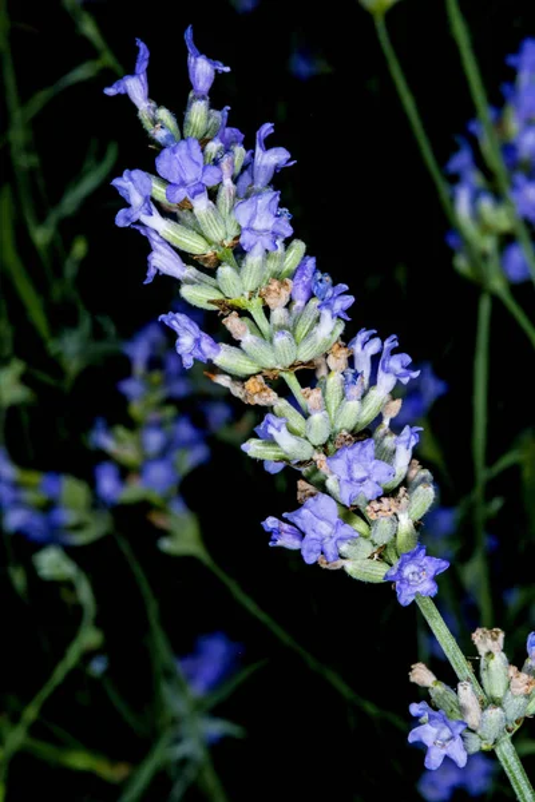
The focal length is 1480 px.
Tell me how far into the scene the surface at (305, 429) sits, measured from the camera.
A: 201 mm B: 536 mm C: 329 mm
A: 201 mm
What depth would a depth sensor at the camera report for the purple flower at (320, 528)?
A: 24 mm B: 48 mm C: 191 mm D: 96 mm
C: 191 mm
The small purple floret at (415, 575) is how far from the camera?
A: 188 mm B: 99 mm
A: 188 mm
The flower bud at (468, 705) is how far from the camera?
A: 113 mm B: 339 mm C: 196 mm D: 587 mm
C: 196 mm
